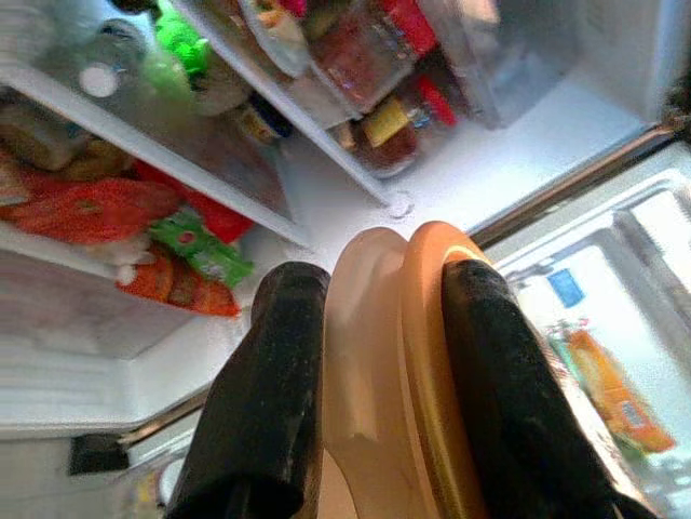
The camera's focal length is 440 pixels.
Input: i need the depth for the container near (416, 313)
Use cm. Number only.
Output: 7.8
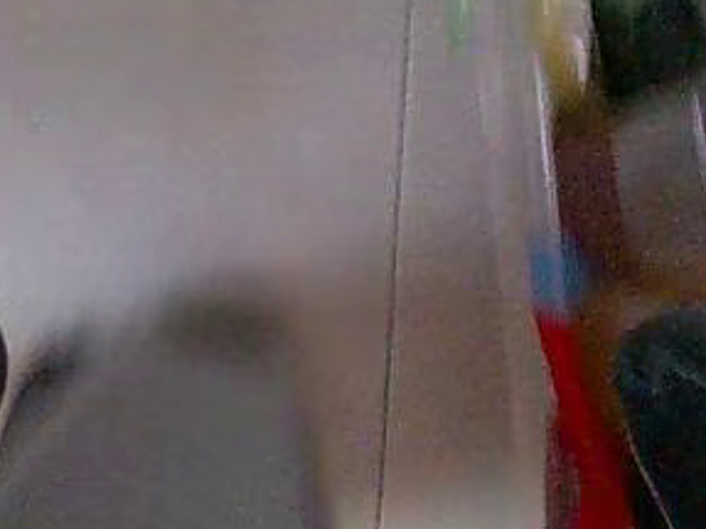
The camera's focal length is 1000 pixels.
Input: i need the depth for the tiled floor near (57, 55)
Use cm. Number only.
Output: 58.4
